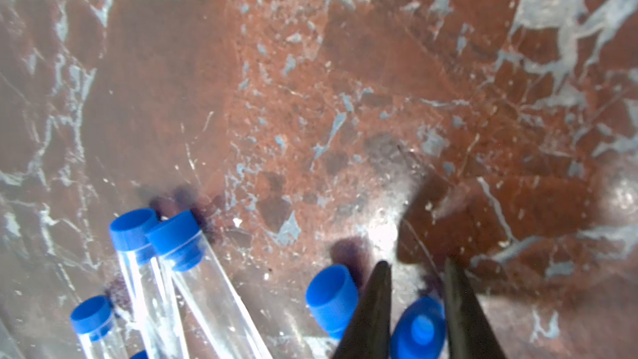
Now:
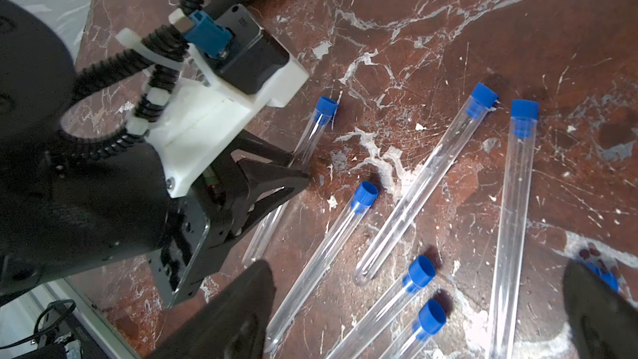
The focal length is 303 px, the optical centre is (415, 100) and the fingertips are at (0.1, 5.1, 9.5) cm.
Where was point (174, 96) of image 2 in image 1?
out of view
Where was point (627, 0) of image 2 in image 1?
[174, 16]
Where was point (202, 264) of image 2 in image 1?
out of view
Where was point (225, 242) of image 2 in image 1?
out of view
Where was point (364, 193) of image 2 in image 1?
out of view
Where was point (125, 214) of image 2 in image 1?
out of view
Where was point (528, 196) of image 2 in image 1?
[250, 318]
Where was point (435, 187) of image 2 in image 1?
[187, 334]
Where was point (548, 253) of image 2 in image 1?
out of view
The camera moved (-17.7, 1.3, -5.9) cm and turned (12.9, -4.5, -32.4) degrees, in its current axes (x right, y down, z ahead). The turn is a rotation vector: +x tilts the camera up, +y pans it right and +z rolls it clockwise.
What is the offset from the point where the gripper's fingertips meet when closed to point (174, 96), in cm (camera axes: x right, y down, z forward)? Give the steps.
Match in image 1: out of view, so can't triangulate
Depth by eye ~ 15.8 cm
Right of the camera = (x - centre x) * depth / focal length = (174 - 415) * 15.8 / 303 = -12.6 cm
Down from the camera = (y - centre y) * depth / focal length = (96 - 100) * 15.8 / 303 = -0.2 cm
From the fingertips = (right, down, depth) - fingertips = (-12.6, -0.2, 15.8) - (0.1, 5.1, 9.5) = (-12.7, -5.3, 6.3) cm
Between the fingers? no
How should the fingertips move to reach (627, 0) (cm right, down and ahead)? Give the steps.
Match in image 1: (174, 16)
Lens distortion: small
Corrected for the turn = (174, 16) rotated by (-12.9, 4.5, 32.4) degrees = (279, -10)
Shift in x = 279 - 627 = -348 px
Pixels from centre = 279 - 415 = -136 px
Depth = (focal length * move right - pixels from centre * move ahead) / shift = (303 * (-17.7) - (-136) * (-5.9)) / (-348) = (-5363.1 - 802.4) / (-348) = -6165.5 / (-348) = 17.7 cm
Right of the camera ~ 12.4 cm
Down from the camera ~ -5.5 cm
From the fingertips = (right, down, depth) - fingertips = (12.4, -5.5, 17.7) - (0.1, 5.1, 9.5) = (12.3, -10.6, 8.2) cm
Between the fingers? no
